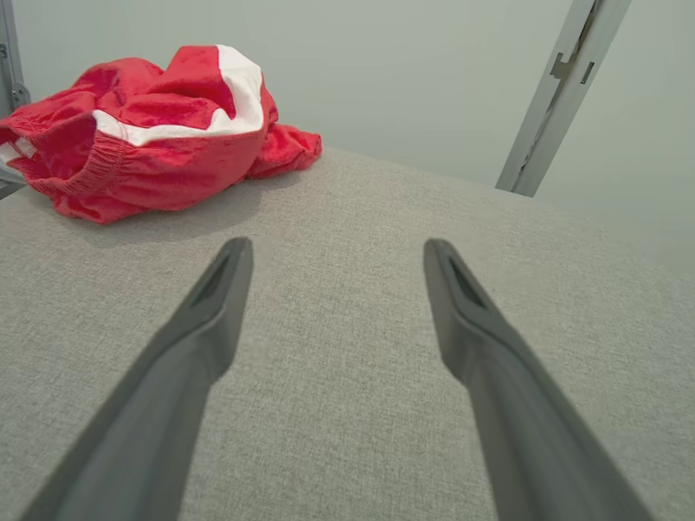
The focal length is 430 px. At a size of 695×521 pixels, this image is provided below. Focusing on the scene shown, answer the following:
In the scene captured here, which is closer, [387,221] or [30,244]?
[30,244]

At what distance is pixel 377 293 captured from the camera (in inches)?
11.40

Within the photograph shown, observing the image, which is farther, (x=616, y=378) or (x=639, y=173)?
(x=639, y=173)

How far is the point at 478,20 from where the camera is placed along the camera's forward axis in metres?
0.648

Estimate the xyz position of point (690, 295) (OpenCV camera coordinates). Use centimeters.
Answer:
(29.4, 3.0, 37.0)

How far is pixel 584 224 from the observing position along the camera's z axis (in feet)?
1.490

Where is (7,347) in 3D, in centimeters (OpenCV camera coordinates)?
(-17.7, 4.6, 20.9)

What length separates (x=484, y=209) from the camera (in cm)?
42.7

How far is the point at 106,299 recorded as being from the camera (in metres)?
0.242

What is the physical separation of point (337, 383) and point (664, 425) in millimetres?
191

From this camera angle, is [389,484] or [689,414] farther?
[689,414]

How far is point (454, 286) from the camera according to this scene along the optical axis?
0.295ft

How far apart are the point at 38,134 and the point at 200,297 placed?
11.32 inches

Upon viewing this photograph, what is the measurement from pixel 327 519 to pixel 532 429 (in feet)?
0.504

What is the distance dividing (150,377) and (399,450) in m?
0.172

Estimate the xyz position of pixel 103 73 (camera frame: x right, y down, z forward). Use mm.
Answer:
(-219, -167, 352)

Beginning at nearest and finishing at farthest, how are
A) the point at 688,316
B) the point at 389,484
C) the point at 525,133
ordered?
1. the point at 389,484
2. the point at 688,316
3. the point at 525,133

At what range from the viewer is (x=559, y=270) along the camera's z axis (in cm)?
35.8

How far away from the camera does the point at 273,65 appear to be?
2.376 ft

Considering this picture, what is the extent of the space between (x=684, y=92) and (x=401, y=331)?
72.3cm

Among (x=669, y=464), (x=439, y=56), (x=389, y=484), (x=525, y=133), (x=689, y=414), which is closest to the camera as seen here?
(x=389, y=484)

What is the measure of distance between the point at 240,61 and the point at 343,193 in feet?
0.492

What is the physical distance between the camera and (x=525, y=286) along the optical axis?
32.9 cm
